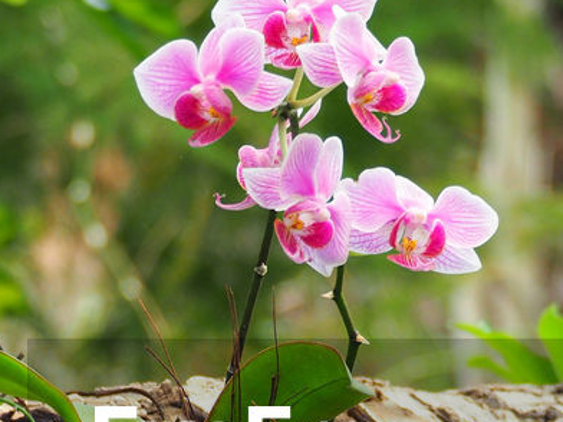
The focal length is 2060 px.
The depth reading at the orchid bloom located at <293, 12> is 79.3 cm.
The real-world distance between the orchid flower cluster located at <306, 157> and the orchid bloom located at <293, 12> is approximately 6.4 cm.
